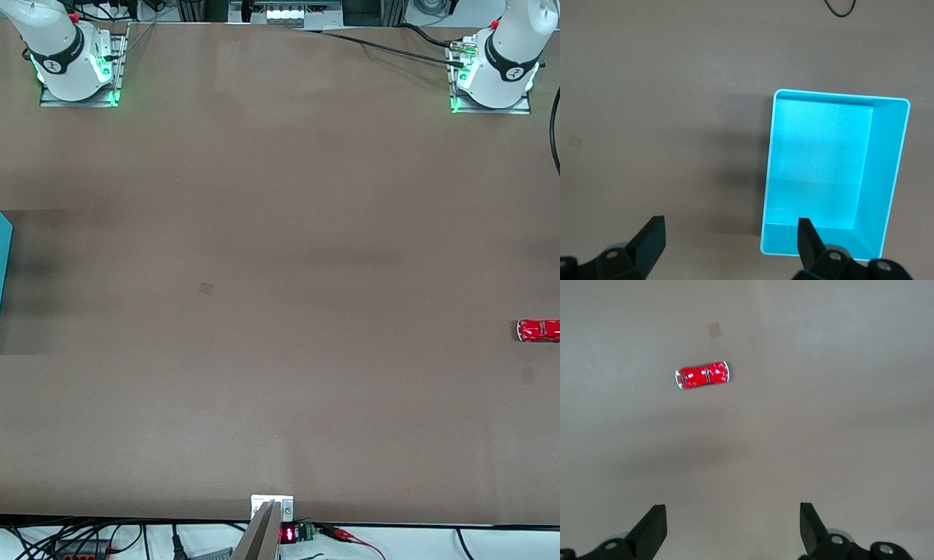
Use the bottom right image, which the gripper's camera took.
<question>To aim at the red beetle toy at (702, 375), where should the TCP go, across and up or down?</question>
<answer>left: 88 mm / up: 135 mm</answer>
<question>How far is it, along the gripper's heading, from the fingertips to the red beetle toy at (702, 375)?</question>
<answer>roughly 333 mm</answer>
